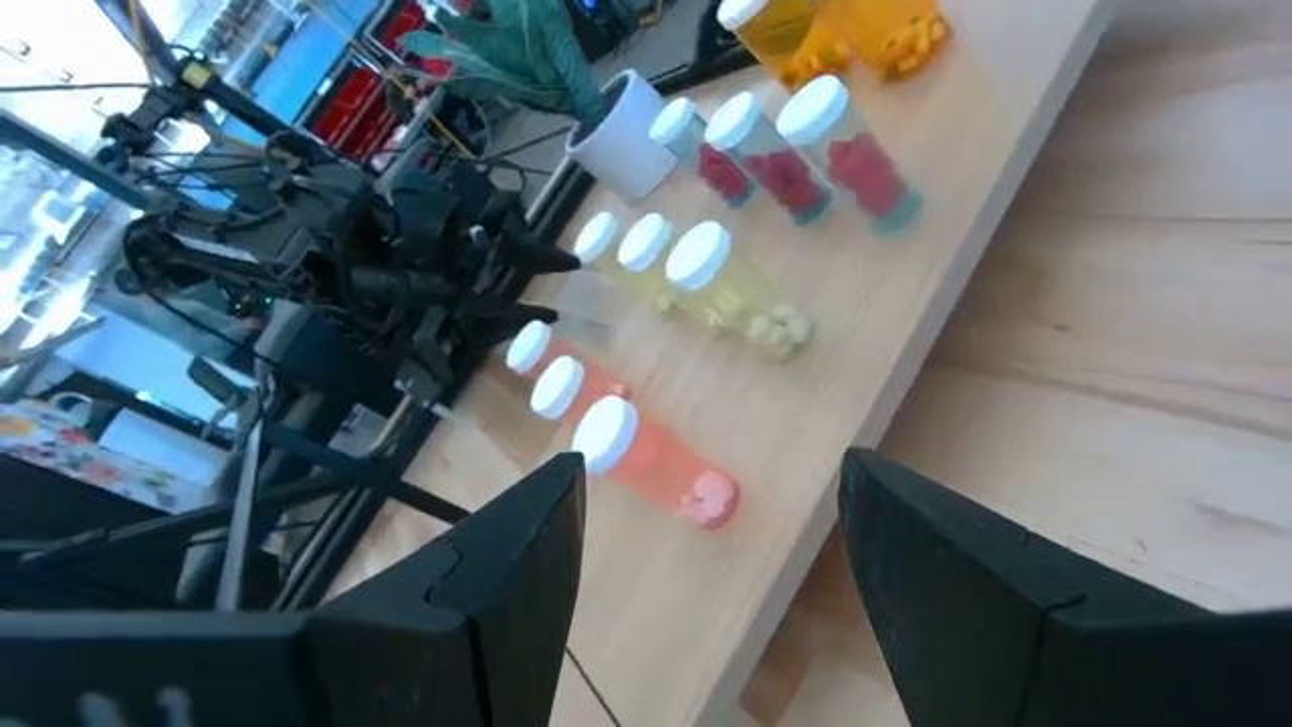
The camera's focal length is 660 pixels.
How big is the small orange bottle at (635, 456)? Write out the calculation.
Physical size: about 6.9 cm
Opposite edges: (582, 418), (727, 521)
Apparent size = sqrt((727 - 582)^2 + (521 - 418)^2) = 178 px
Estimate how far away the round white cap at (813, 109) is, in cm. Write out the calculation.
Physical size: about 2.6 cm
Opposite edges: (786, 137), (840, 83)
Apparent size = sqrt((840 - 786)^2 + (137 - 83)^2) = 76 px
Depth = focal length * physical size / apparent size = 660 * 2.6 / 76 = 22.6 cm
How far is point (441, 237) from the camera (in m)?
0.537
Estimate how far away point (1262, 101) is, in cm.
22.9
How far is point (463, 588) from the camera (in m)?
0.062
